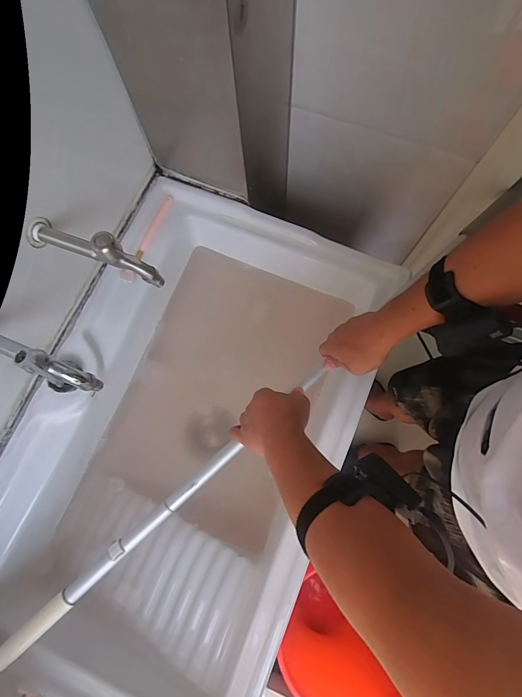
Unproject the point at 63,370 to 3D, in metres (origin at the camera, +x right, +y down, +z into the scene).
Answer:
(-0.235, 0.026, 0.420)

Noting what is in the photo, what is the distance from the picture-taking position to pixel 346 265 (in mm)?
635

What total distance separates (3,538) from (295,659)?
75.4cm

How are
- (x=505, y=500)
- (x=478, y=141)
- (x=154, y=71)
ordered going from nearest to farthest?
(x=505, y=500) → (x=154, y=71) → (x=478, y=141)

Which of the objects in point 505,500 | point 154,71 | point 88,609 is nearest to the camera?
point 505,500

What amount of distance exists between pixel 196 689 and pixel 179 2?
0.90 m

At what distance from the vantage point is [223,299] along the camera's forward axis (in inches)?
29.45

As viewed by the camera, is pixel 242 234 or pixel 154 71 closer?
pixel 154 71

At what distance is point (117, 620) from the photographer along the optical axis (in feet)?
1.88

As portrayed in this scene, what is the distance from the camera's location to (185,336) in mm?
737

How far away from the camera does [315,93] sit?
0.64 meters

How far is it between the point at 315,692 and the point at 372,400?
31.01 inches

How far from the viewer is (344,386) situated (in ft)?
2.09

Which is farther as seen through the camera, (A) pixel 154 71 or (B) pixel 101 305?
(B) pixel 101 305

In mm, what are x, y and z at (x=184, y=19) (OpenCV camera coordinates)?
(-84, -361, 388)

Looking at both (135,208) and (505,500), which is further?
(135,208)

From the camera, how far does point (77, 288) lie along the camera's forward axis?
0.59 metres

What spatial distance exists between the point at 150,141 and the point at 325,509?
0.63 m

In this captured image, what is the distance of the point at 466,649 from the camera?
0.21 m

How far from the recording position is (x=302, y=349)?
0.72 metres

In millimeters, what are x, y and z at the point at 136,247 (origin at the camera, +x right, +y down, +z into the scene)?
(-228, -185, 645)

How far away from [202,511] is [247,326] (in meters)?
0.36

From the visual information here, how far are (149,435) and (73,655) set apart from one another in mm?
334
